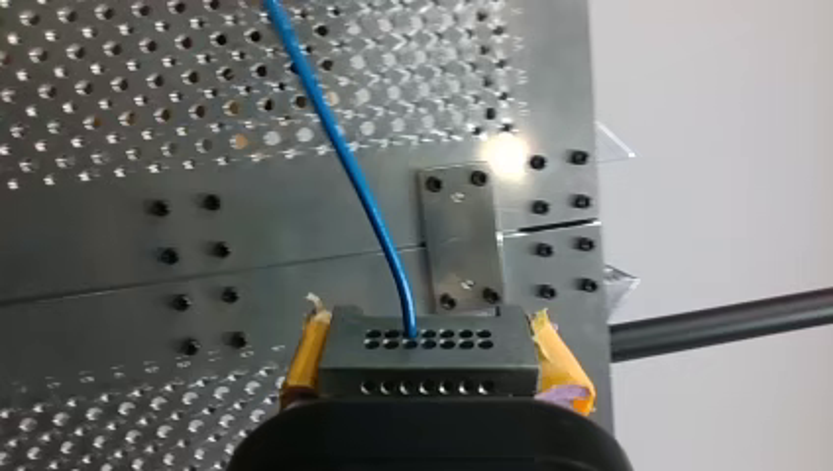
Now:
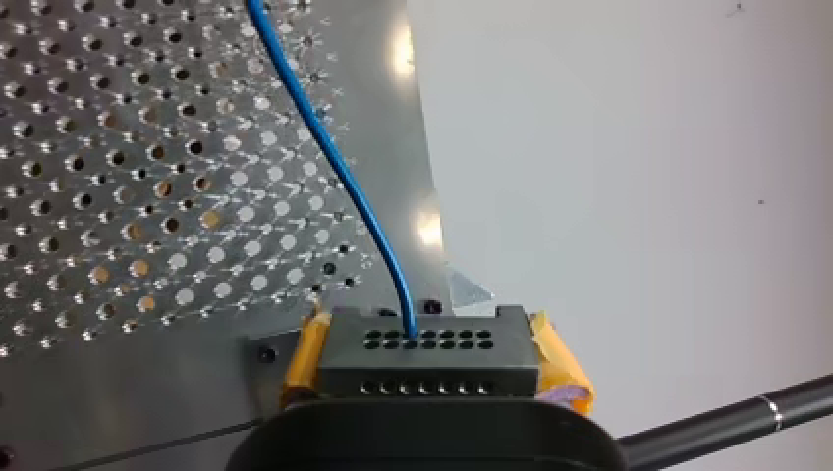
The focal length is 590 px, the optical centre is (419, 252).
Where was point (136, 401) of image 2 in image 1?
[325, 215]
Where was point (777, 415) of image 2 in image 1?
out of view
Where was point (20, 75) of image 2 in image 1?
out of view
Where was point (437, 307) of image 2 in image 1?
[583, 157]
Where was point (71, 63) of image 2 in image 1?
out of view
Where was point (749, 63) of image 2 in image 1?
out of view
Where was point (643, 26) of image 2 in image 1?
out of view
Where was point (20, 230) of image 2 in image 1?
[238, 56]
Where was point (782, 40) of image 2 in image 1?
out of view
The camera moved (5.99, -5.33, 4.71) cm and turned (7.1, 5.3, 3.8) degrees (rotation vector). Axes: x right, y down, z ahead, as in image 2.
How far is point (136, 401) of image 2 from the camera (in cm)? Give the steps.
Same point in image 1: (325, 215)
Lens distortion: small
Without the rotation = (325, 215) rotated by (-7.1, -5.3, -3.8) degrees = (268, 296)
Shift in x = 268 - 136 = 132 px
Pixels from centre = 268 - 419 = -151 px
Depth = (focal length * move right - pixels from centre * move ahead) / shift = (590 * 5.99 - (-151) * 4.71) / 132 = (3534.1 - (-711.21)) / 132 = 4245.31 / 132 = 32.2 cm
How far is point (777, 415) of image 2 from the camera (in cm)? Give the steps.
Same point in image 1: out of view, so can't triangulate
Depth by eye ≈ 47.2 cm
